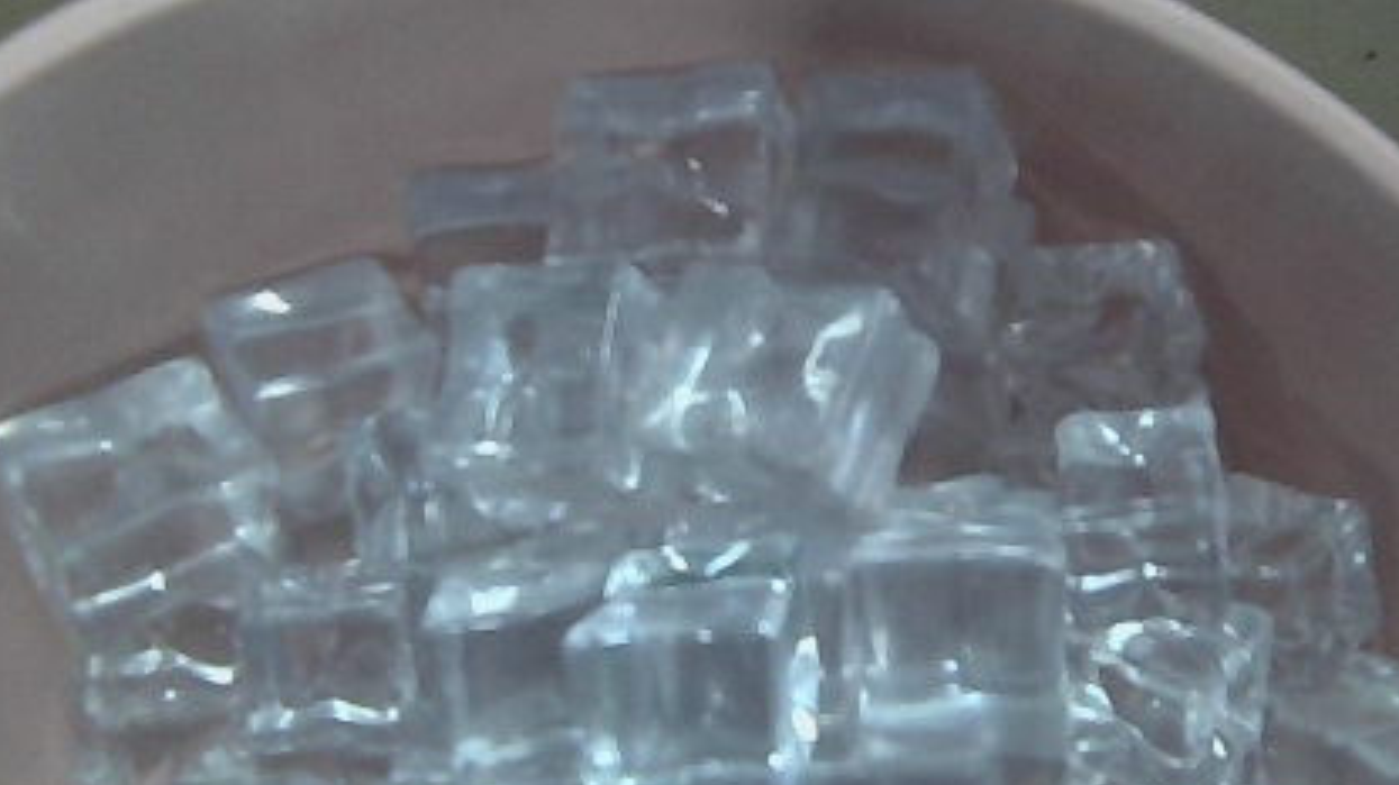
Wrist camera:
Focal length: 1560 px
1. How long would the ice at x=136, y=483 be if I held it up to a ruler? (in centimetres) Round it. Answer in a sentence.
The length of the ice at x=136, y=483 is about 4 centimetres.
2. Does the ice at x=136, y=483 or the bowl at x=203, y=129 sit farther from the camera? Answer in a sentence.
For the ice at x=136, y=483 versus the bowl at x=203, y=129, the deeper object is the ice.
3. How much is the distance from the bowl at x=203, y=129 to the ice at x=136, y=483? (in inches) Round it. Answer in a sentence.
The vector from the bowl at x=203, y=129 to the ice at x=136, y=483 has a length of 2 inches.
